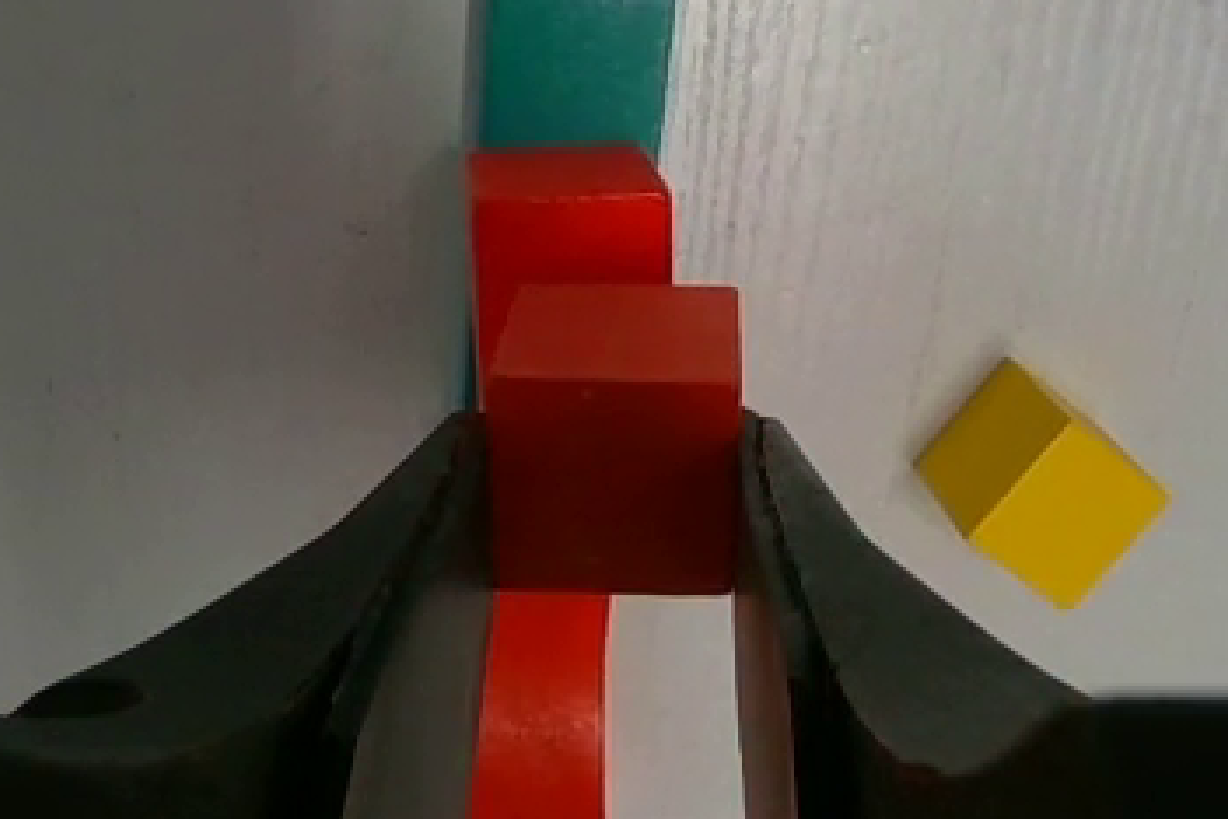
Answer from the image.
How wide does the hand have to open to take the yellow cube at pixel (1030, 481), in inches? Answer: 1.3in
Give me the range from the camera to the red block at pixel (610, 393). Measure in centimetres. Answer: 13.8cm
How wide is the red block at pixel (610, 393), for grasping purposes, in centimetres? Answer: 2.6cm
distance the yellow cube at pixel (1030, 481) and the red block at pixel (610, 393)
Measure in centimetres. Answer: 9.7cm
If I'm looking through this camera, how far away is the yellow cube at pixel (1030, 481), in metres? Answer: 0.211m
